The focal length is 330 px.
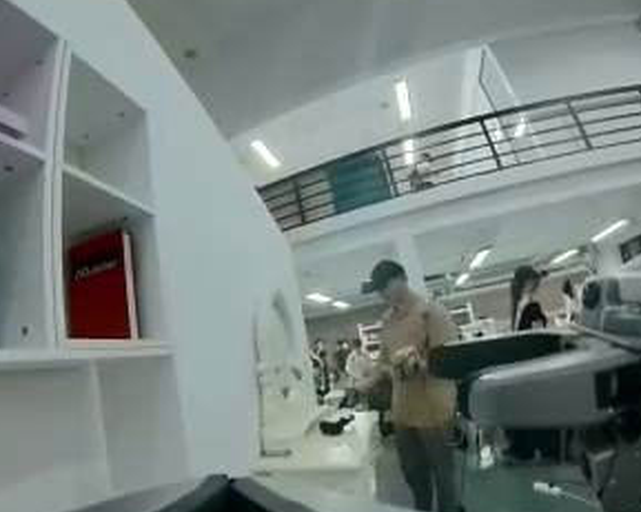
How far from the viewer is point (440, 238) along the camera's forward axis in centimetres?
445.5

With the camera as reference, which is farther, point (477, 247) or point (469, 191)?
point (477, 247)

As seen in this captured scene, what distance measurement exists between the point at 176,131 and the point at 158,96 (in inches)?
7.59

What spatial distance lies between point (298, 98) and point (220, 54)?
4.095 ft

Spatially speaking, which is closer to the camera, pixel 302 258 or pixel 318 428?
pixel 318 428

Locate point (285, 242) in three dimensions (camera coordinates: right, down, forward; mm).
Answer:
(-277, -110, 2697)

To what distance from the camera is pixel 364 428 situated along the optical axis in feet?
5.40

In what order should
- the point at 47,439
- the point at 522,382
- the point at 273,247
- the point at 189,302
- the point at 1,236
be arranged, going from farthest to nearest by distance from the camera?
the point at 273,247
the point at 189,302
the point at 47,439
the point at 1,236
the point at 522,382

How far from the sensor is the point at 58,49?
19.44 inches

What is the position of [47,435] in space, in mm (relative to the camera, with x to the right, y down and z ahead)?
(-558, 367, 478)

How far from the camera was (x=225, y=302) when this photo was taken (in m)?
1.42

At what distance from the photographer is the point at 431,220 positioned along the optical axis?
167.76 inches

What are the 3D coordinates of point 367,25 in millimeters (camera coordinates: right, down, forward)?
(747, -3105, 4334)

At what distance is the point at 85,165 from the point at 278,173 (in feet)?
14.32

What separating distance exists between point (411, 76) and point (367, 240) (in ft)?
9.38

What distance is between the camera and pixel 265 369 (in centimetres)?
152.6

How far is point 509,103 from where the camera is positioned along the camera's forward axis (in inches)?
189.04

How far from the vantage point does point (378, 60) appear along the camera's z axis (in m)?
4.73

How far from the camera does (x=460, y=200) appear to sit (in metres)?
4.27

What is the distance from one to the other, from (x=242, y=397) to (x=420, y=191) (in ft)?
12.07

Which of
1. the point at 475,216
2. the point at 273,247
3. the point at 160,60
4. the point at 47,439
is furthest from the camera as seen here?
the point at 475,216

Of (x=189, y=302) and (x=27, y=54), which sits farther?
(x=189, y=302)

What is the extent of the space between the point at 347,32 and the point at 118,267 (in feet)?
16.14
